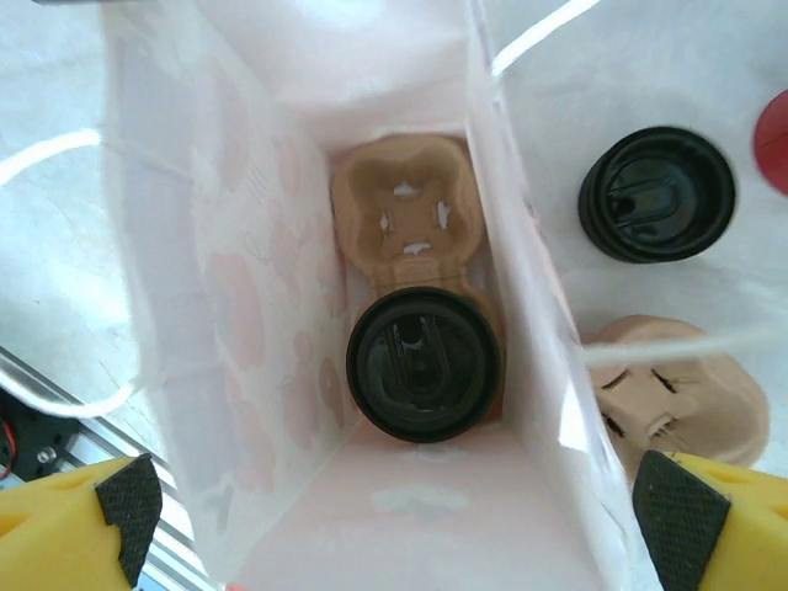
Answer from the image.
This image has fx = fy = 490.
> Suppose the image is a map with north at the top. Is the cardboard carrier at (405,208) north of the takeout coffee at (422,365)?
Yes.
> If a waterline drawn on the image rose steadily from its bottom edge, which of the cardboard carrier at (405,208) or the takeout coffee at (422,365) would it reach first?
The takeout coffee.
